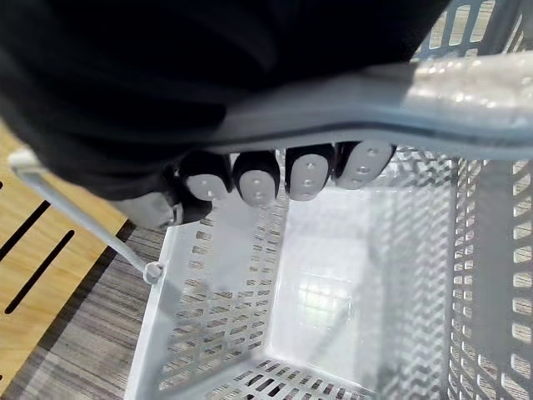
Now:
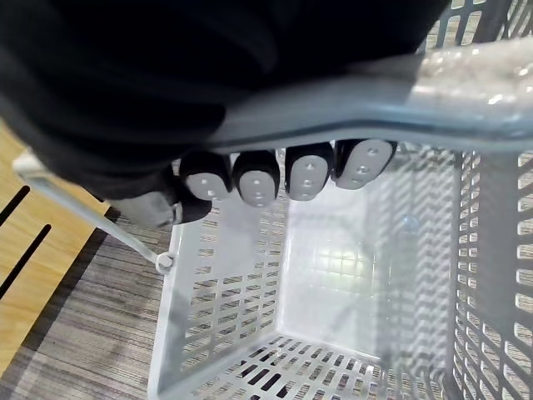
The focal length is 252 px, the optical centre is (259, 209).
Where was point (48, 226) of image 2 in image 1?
[72, 232]
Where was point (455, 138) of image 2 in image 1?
on the gripper
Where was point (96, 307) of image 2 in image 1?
[109, 313]
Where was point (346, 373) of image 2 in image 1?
out of view
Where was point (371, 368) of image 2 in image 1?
out of view
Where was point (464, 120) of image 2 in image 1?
on the gripper
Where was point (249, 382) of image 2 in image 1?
out of view
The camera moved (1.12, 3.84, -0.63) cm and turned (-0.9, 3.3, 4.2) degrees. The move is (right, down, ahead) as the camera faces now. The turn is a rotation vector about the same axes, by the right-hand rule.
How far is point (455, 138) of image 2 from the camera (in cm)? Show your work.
Match in image 1: it moves with the camera, so can't triangulate
Estimated depth ≈ 5.6 cm
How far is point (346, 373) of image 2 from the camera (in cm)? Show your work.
Match in image 1: out of view, so can't triangulate
Estimated depth ≈ 25.2 cm
